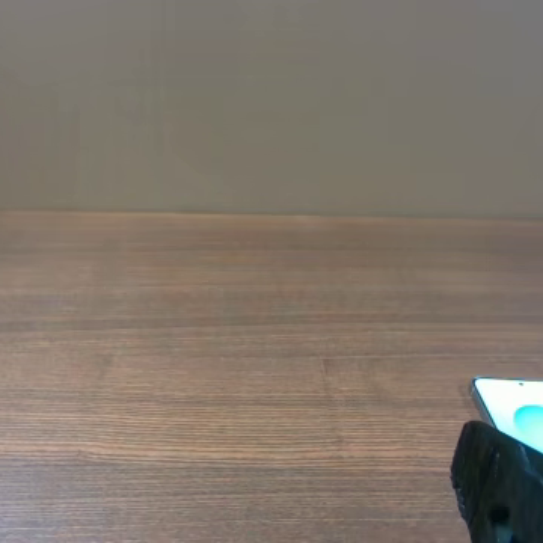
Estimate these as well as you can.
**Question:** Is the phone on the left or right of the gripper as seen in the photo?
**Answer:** right

